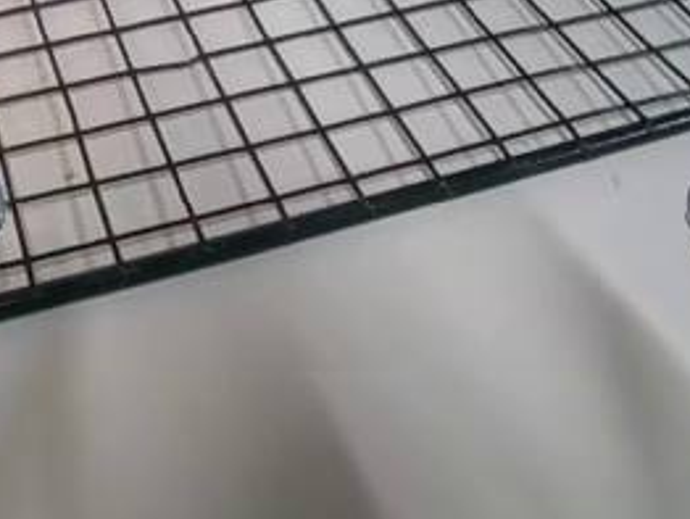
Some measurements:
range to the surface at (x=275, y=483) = 0.152 meters
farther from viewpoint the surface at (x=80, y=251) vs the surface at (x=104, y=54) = the surface at (x=104, y=54)
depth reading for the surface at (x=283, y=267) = 0.177 meters
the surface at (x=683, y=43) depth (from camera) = 0.210 meters
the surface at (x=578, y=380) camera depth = 0.166 meters
